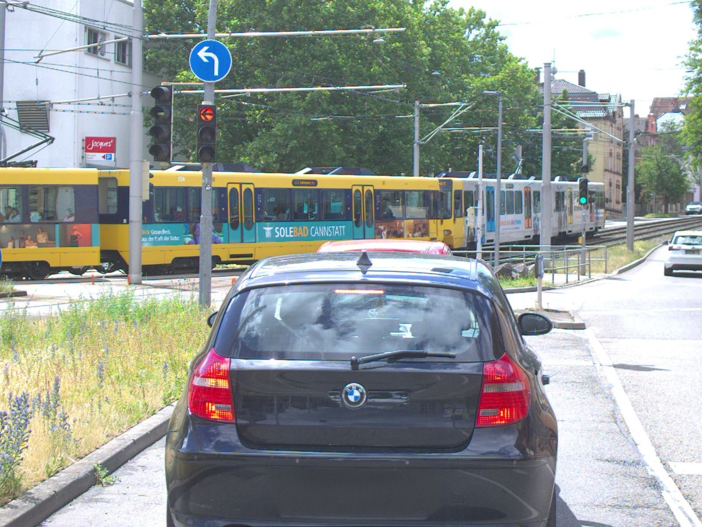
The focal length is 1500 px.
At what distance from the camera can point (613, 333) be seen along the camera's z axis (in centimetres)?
2292

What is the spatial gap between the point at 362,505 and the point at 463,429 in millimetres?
504

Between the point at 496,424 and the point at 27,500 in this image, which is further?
the point at 27,500

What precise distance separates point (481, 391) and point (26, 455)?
2940 mm

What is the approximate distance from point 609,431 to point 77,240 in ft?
116

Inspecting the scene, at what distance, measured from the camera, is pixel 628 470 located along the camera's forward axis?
10.1m

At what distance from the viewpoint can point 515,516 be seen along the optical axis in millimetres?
6021

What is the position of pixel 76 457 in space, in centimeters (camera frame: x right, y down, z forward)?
(-169, 118, 923)

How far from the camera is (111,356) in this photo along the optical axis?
13.6 meters

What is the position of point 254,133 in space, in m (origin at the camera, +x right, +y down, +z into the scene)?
(-5.09, -6.78, 78.87)

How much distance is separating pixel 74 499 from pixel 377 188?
4928 cm

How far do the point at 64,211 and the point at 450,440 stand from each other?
142 ft

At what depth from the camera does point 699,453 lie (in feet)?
35.6

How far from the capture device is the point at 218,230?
49905 mm

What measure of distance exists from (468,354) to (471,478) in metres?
1.50

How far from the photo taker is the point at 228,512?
6008 mm

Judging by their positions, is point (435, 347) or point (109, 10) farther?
point (109, 10)

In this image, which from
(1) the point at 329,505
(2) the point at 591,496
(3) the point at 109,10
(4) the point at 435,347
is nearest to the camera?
(1) the point at 329,505

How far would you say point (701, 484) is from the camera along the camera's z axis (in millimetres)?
9501

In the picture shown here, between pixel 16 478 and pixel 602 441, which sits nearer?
pixel 16 478

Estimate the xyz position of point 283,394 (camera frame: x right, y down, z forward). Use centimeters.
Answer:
(-27, 52, 605)

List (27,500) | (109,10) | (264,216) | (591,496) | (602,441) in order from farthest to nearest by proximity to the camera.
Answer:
(109,10)
(264,216)
(602,441)
(591,496)
(27,500)

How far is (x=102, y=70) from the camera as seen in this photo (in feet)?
233
